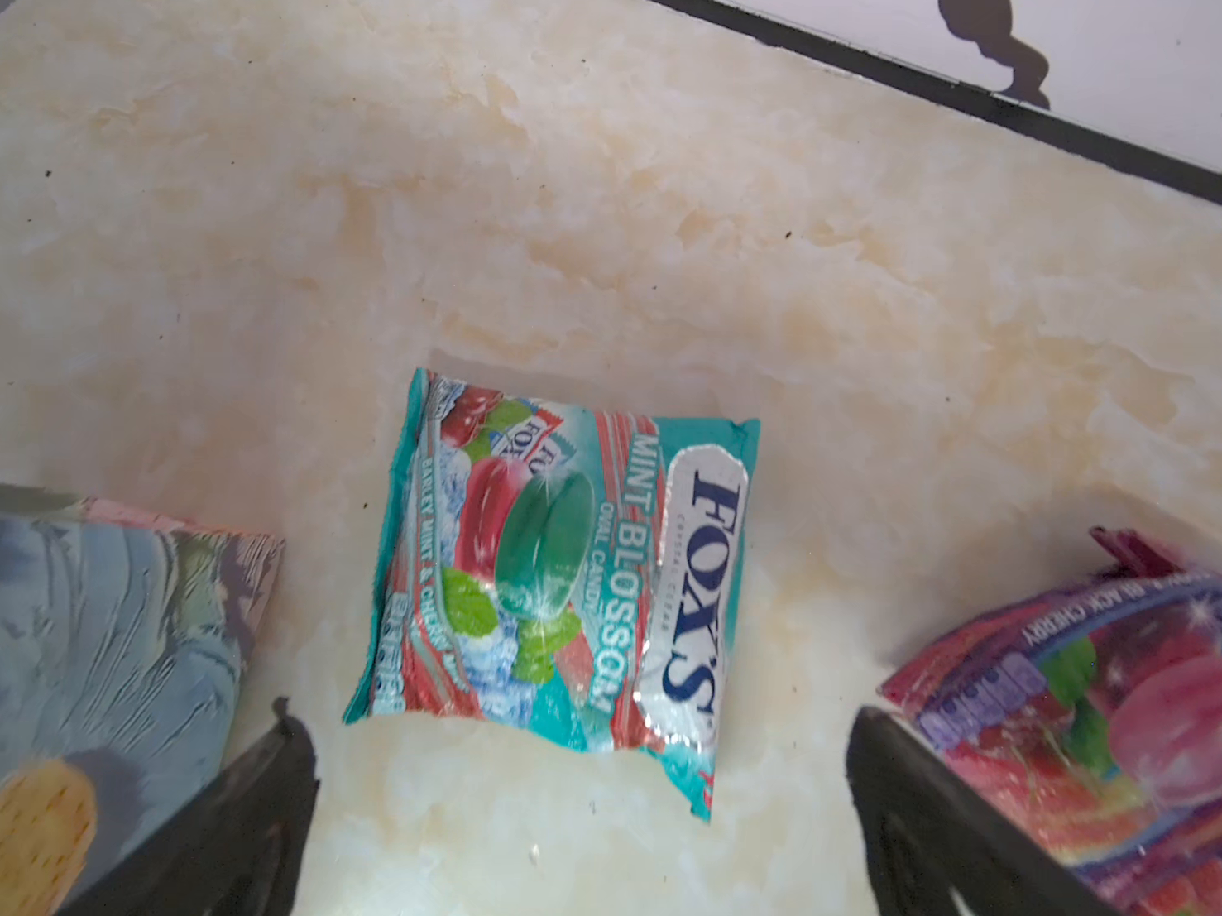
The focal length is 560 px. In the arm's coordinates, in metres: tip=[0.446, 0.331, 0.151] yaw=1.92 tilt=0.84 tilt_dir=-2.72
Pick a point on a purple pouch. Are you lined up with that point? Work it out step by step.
Purple pouch: at (1147, 729)
Going straight down, the gripper lands at: (597, 698)
Error right in the image: about 0.168 m
Error up in the image: about -0.009 m
Image right, in the arm's axes = (cos(yaw), sin(yaw)) = (cos(1.92), sin(1.92)) = (-0.342, 0.940)
Image up, in the arm's axes = (-sin(yaw), cos(yaw)) = (-0.940, -0.342)
Move = error right * image right + error up * image up = 0.168 * (-0.342, 0.940) + (-0.009) * (-0.940, -0.342) = (-0.049, 0.161) m
Target = tip + move = (0.446, 0.331) + (-0.049, 0.161) = (0.397, 0.492) m
Distance to move = sqrt((-0.049)^2 + 0.161^2) = 0.168 m
Lined up (within 0.02 m)? 0.168 >= 0.02, so no
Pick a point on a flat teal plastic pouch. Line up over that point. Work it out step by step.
Flat teal plastic pouch: at (562, 573)
Going straight down, the gripper lands at: (597, 698)
Error right in the image: about -0.011 m
Error up in the image: about 0.037 m
Image right, in the arm's axes = (cos(yaw), sin(yaw)) = (cos(1.92), sin(1.92)) = (-0.342, 0.940)
Image up, in the arm's axes = (-sin(yaw), cos(yaw)) = (-0.940, -0.342)
Move = error right * image right + error up * image up = -0.011 * (-0.342, 0.940) + 0.037 * (-0.940, -0.342) = (-0.031, -0.023) m
Target = tip + move = (0.446, 0.331) + (-0.031, -0.023) = (0.415, 0.308) m
Distance to move = sqrt((-0.031)^2 + (-0.023)^2) = 0.039 m
Already lined up (within 0.02 m)? 0.039 >= 0.02, so no
